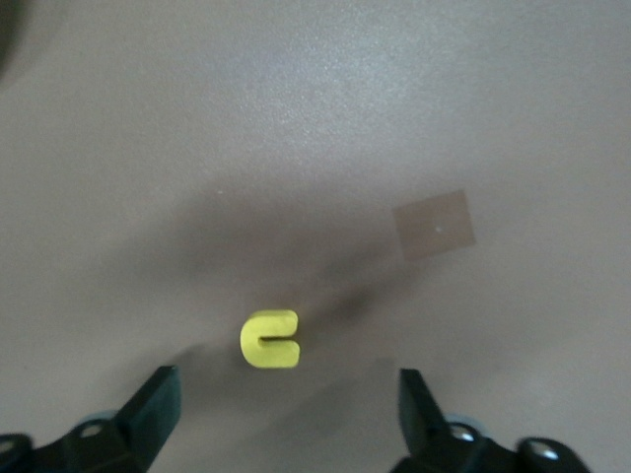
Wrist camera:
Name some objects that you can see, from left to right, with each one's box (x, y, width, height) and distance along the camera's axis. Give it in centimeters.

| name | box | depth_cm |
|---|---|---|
| yellow letter c | [241, 310, 59, 59] | 16.2 |
| brown square patch | [393, 190, 82, 70] | 15.7 |

